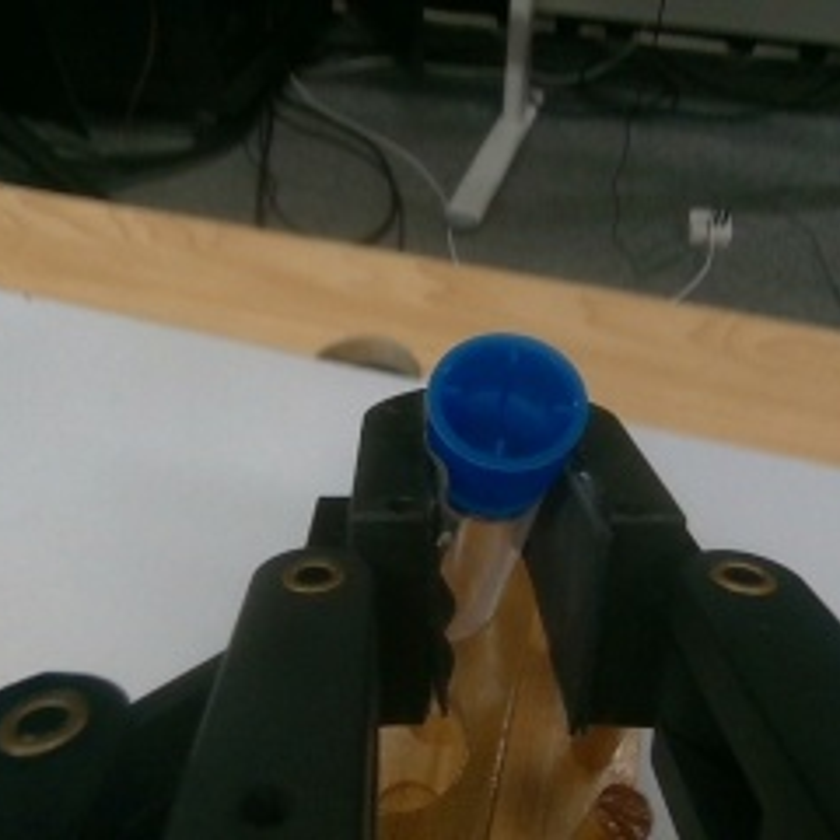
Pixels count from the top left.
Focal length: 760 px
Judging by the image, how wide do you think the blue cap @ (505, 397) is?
17 mm
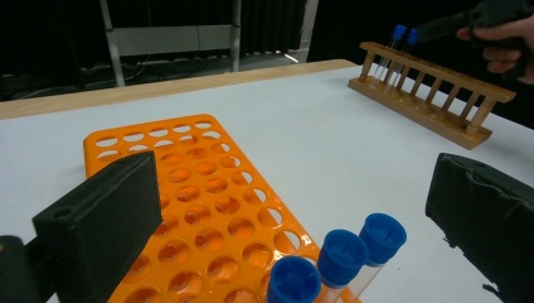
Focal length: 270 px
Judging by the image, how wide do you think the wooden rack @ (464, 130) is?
90 mm
